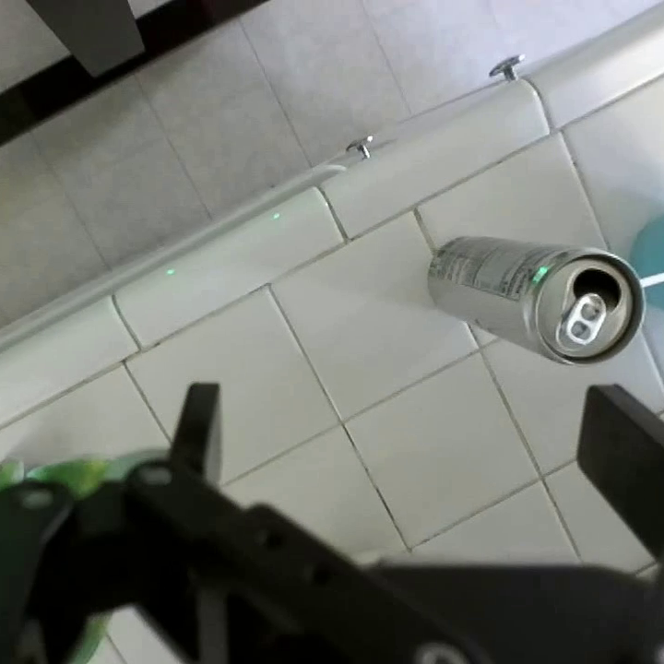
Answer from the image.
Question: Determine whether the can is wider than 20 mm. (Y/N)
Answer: Y

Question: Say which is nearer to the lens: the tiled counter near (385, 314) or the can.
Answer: the can

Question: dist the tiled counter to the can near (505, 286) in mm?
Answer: 128 mm

